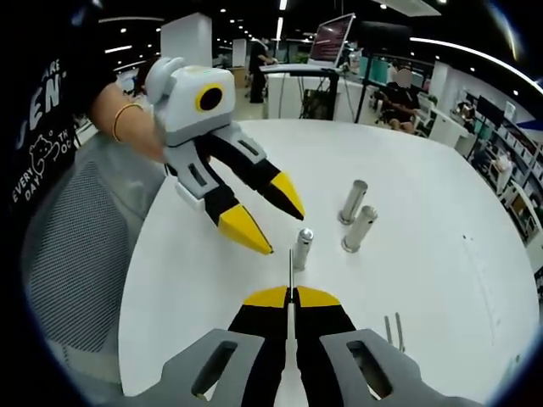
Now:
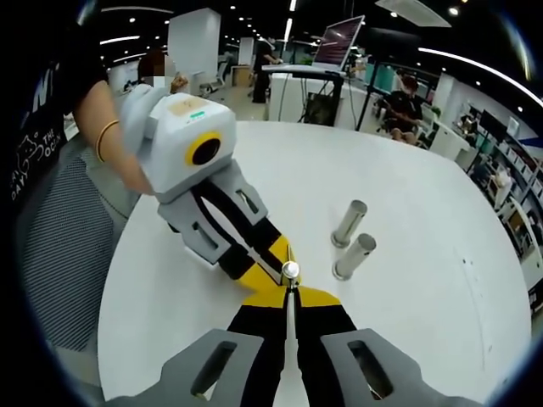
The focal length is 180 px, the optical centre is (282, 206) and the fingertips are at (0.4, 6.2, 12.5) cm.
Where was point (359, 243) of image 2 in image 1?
[363, 213]
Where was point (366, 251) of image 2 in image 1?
[370, 219]
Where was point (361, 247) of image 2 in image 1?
[365, 216]
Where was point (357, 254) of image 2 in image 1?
[362, 224]
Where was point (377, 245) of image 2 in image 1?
[380, 216]
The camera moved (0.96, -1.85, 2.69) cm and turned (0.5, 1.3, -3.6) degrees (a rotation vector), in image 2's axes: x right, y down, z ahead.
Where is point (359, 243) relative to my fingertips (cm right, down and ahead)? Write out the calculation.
In image 1: (363, 213)
Lens distortion: small
Without the rotation = (363, 213) rotated by (-0.5, -1.3, 3.6) degrees = (358, 219)
Disparity in y = 219 - 243 = -24 px
Pixels from centre = 219 - 206 = 13 px
Depth = (focal length · move down - pixels from centre · move ahead) / disparity = (180 · (-1.85) - 13 · 2.69) / (-24) = (-333 - 34.97) / (-24) = -367.97 / (-24) = 15.3 cm
Right of the camera ≈ 7.1 cm
Down from the camera ≈ 3.4 cm
Offset = (right, down, depth) - fingertips = (7.1, 3.4, 15.3) - (0.4, 6.2, 12.5) = (6.7, -2.8, 2.8) cm
Between the fingers? no
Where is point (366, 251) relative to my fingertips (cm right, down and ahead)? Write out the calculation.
In image 1: (370, 219)
Lens distortion: too large to triangulate
Depth ≈ 14.0 cm
Right of the camera ≈ 7.2 cm
Down from the camera ≈ 3.9 cm
Offset = (right, down, depth) - fingertips = (7.2, 3.9, 14.0) - (0.4, 6.2, 12.5) = (6.8, -2.3, 1.5) cm
Between the fingers? no
